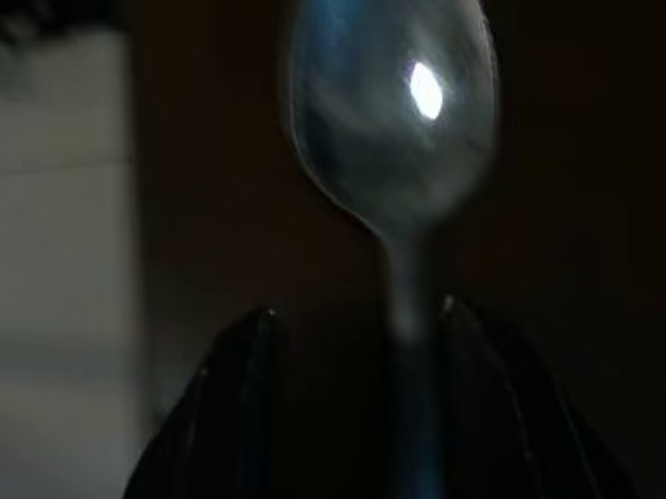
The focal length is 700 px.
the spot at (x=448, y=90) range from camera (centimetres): 12.0
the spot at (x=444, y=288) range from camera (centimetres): 12.3
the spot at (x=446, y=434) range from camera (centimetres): 8.9
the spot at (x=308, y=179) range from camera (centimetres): 12.9
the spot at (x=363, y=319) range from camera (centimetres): 11.7
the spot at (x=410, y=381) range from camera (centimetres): 10.6
